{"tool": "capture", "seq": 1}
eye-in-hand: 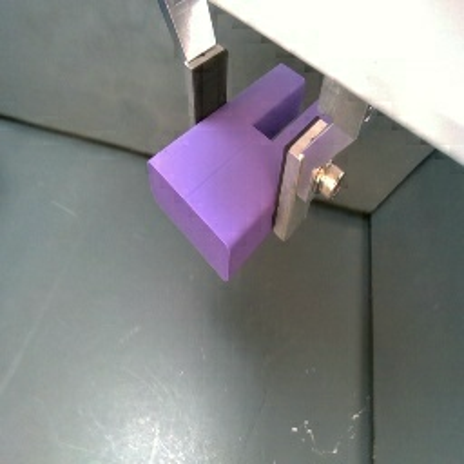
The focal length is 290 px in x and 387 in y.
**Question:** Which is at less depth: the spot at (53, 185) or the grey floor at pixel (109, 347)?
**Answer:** Should be the grey floor at pixel (109, 347).

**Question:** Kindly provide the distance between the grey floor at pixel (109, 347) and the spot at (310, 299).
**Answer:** That's roughly 0.158 m.

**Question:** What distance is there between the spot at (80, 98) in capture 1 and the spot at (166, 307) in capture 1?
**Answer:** Just about 0.199 m.

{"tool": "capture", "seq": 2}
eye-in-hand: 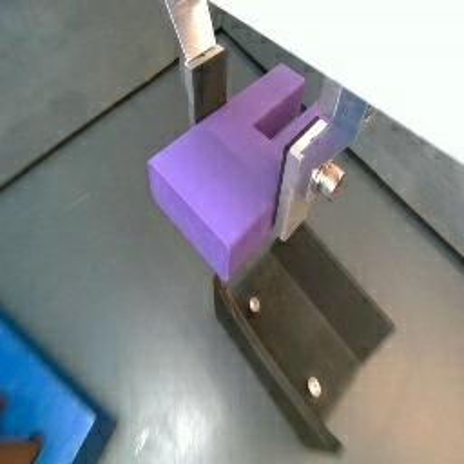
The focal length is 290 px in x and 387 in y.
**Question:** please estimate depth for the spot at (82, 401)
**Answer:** It's about 0.213 m away.

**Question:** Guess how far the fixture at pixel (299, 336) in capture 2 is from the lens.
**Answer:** Roughly 0.267 m.

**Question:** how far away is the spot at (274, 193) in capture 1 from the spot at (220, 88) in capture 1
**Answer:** I'd say 0.058 m.

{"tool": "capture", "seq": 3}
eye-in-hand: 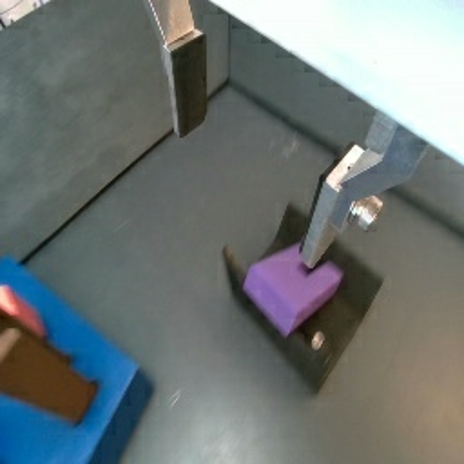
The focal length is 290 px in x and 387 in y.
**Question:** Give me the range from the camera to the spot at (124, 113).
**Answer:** The spot at (124, 113) sits about 0.454 m away.

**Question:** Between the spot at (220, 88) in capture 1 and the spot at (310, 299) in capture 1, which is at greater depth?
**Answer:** The spot at (310, 299) in capture 1 lies farther out.

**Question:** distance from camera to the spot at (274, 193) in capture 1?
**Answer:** Around 0.132 m.

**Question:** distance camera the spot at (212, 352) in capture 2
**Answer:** 0.269 m or so.

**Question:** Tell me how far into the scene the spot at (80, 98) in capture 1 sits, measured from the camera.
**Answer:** Around 0.299 m.

